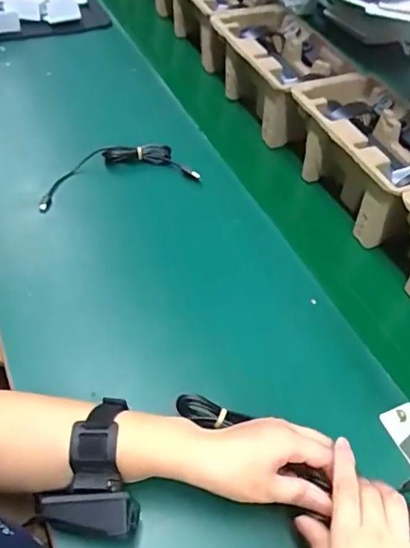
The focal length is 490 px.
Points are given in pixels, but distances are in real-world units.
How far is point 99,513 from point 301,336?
1.227 feet

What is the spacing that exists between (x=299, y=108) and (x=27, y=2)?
1.848ft

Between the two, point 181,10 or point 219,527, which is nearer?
point 219,527

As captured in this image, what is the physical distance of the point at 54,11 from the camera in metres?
0.91

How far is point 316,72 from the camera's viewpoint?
27.94 inches

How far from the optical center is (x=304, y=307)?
2.122ft

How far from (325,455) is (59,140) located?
2.663 feet

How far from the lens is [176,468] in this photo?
37.1cm

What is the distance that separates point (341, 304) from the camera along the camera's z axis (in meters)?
0.68

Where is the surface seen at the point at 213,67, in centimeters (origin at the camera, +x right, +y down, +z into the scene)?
(1.6, -35.4, 85.9)

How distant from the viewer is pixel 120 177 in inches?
26.67

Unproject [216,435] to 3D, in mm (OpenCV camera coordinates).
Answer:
(9, 126, 380)

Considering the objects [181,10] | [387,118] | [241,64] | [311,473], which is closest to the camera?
[311,473]

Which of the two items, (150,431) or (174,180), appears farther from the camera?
(174,180)

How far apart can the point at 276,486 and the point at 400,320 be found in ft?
1.11

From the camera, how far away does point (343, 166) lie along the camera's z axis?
65.6 centimetres

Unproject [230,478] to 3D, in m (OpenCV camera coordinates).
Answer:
(0.019, 0.153, 0.363)

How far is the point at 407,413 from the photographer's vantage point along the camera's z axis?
469mm

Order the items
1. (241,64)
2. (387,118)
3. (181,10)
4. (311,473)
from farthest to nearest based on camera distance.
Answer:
(181,10), (241,64), (387,118), (311,473)

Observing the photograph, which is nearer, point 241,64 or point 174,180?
point 174,180

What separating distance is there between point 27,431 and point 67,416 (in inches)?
1.23

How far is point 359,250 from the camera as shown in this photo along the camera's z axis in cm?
66.5

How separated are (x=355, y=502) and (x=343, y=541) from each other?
0.03 m
